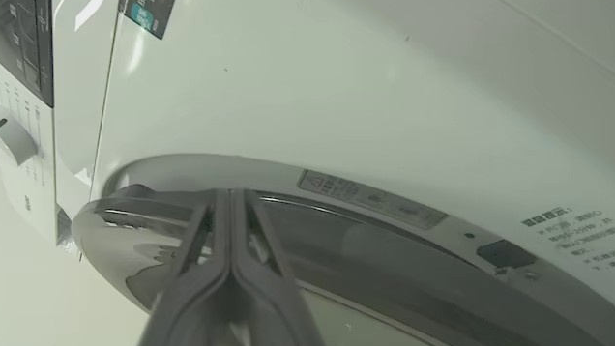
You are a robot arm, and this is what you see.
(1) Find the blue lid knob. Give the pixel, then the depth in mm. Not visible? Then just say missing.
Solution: missing
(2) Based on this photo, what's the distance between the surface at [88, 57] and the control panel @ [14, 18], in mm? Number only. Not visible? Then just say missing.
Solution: 53
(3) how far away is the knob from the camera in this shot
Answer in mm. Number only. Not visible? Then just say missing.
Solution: 334
